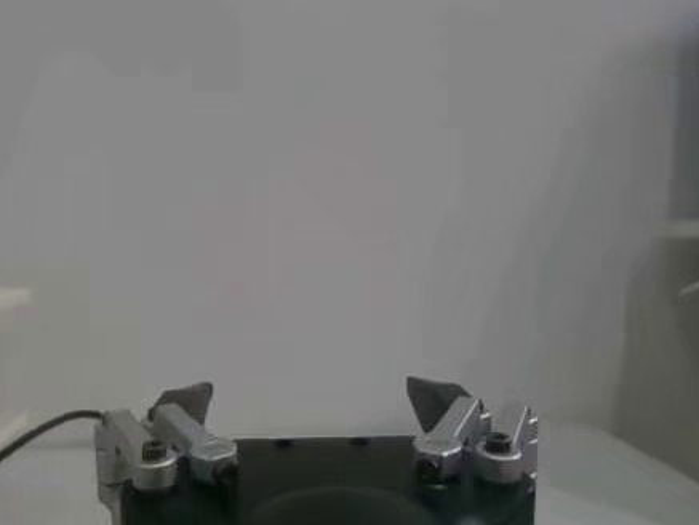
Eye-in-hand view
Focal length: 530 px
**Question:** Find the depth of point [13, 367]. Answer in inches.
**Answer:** ~19.5 in

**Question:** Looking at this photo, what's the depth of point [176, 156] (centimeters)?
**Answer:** ~52.3 cm

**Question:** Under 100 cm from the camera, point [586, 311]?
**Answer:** Yep

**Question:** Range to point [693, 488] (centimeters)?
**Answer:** ~45.2 cm

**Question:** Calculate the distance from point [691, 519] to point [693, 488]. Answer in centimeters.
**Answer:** ~5.5 cm

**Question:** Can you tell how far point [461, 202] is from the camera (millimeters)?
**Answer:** ~588 mm

